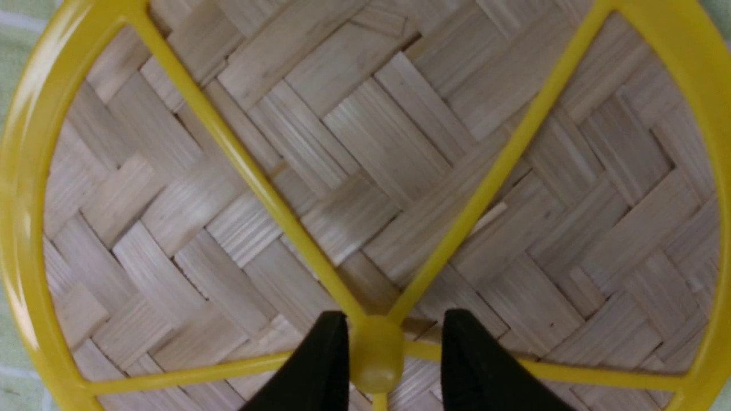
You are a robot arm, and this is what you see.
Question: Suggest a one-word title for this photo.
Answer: Spokes

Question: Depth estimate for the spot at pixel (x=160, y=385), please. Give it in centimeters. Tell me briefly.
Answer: 15.4 centimetres.

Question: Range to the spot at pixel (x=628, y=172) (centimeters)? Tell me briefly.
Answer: About 13.2 centimetres from the camera.

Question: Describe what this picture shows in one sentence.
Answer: Two dark gripper fingers are positioned around the central knob of a glossy yellow ring with spokes, which lies over a surface of woven tan strips with green cloth visible at the corners.

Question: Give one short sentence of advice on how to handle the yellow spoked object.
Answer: Grip it by its central knob and avoid bending the thin spokes.

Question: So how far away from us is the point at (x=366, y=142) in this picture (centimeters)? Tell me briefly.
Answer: Estimated at 13.2 centimetres.

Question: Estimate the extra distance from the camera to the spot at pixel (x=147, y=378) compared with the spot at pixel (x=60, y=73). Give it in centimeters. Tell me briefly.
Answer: 2.2 centimetres behind.

